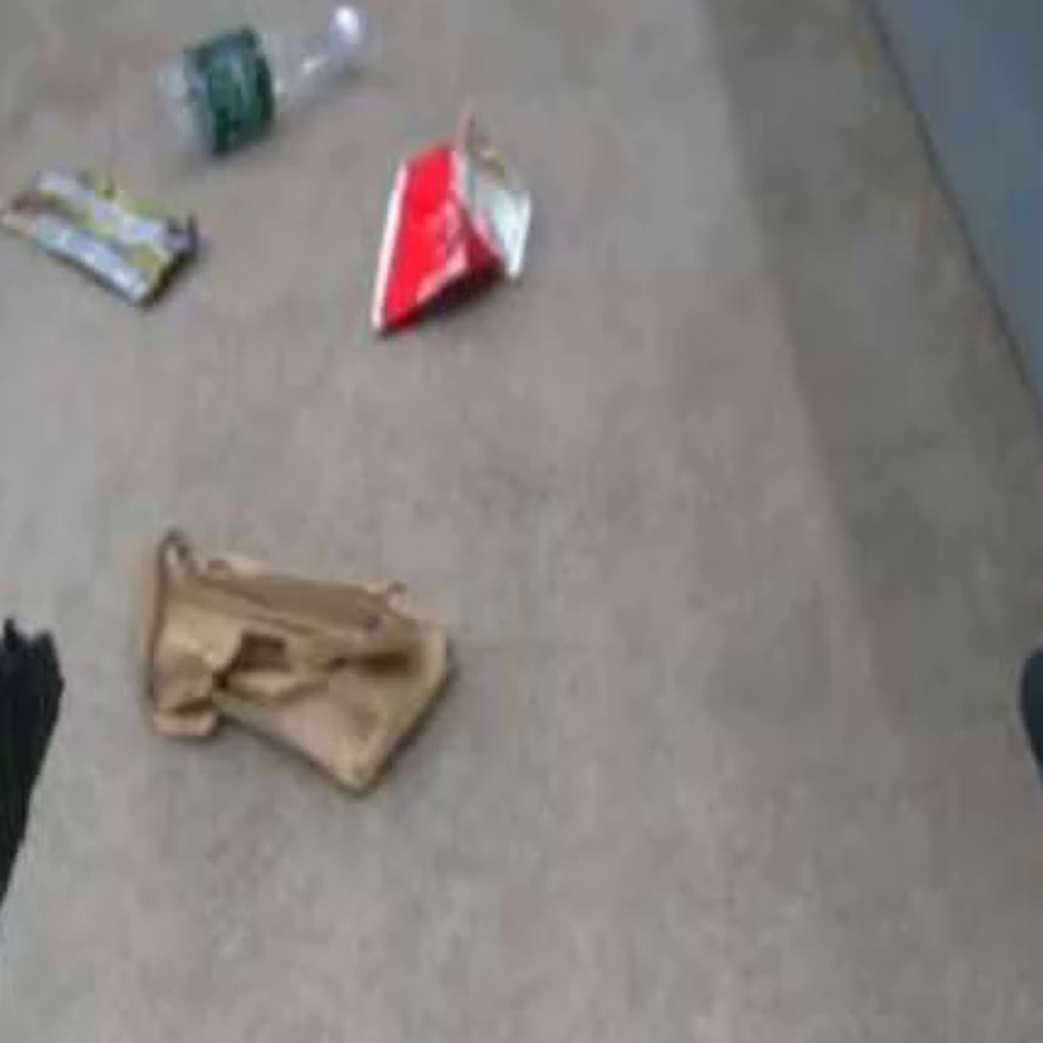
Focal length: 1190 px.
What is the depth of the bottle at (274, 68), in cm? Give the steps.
Real size: about 17.3 cm
Edge pixels: (173, 119), (363, 24)
Size in the image = sqrt((363 - 173)^2 + (119 - 24)^2) = 212 px
Depth = focal length * real size / size in the image = 1190 * 17.3 / 212 = 97.1 cm
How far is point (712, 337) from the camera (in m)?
0.729
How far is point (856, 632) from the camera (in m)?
0.579
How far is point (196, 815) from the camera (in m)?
0.574
